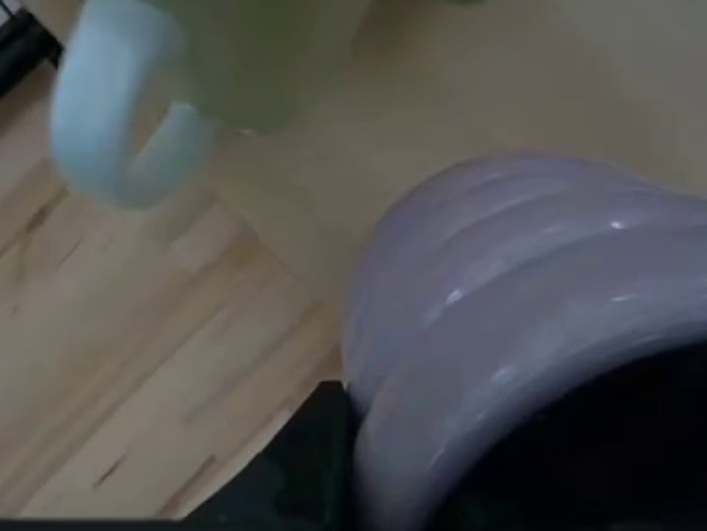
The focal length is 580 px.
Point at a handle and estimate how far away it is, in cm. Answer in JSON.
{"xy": [126, 38], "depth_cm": 11.1}
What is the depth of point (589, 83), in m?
0.225
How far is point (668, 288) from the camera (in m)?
0.068
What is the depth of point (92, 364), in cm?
34.7
